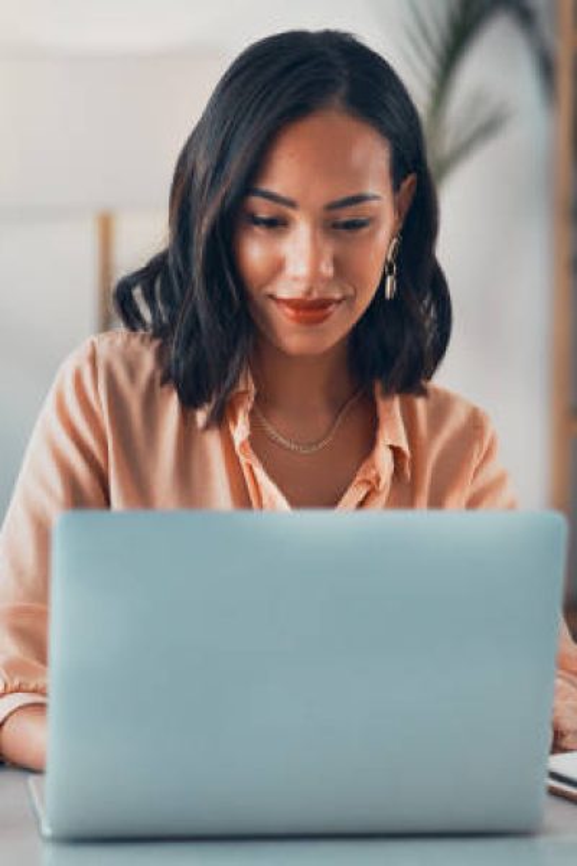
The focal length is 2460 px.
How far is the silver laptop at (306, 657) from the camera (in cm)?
131.4
